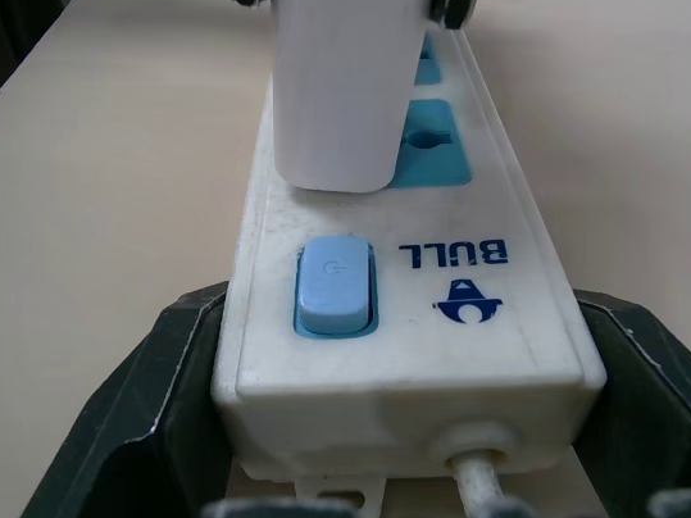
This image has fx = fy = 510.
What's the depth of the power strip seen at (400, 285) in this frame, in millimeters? 82 millimeters.
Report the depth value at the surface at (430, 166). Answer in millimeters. 103 millimeters.
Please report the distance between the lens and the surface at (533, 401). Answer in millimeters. 71 millimeters.
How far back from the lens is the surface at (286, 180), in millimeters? 99 millimeters.
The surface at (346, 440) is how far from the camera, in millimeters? 77 millimeters.
